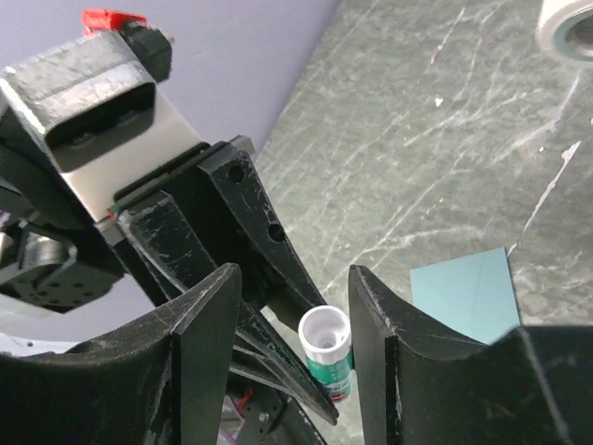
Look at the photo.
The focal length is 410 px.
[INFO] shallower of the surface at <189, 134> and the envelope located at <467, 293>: surface at <189, 134>
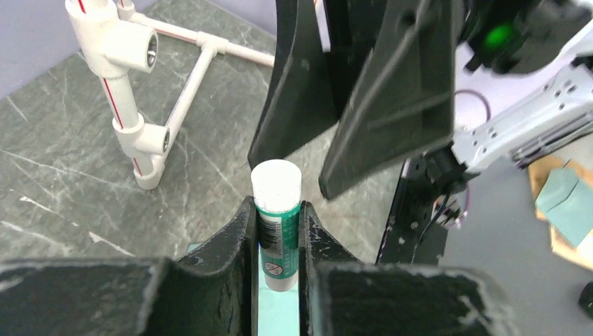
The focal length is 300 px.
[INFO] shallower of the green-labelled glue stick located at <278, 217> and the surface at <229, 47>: green-labelled glue stick located at <278, 217>
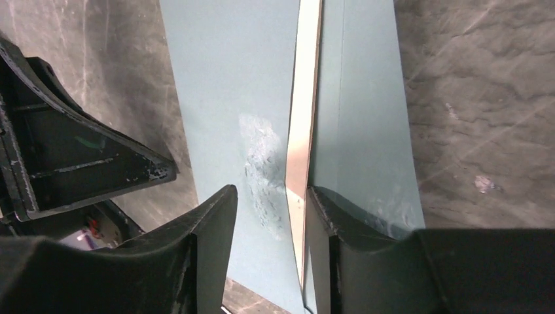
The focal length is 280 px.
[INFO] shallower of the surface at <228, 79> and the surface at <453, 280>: surface at <453, 280>
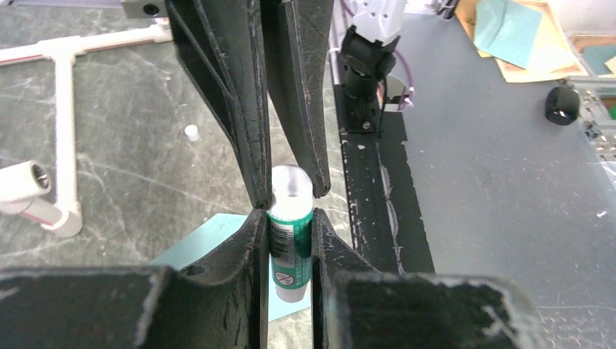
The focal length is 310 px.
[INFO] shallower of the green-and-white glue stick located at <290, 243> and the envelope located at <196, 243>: green-and-white glue stick
